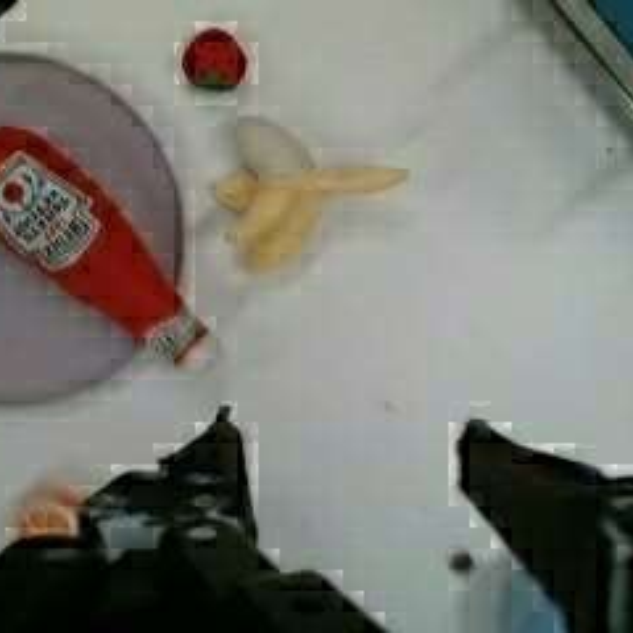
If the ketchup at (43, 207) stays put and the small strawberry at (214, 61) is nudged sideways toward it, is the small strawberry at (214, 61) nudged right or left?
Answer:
Left
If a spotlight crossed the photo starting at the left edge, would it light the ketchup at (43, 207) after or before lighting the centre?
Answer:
Before
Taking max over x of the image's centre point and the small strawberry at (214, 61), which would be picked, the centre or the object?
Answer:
The centre
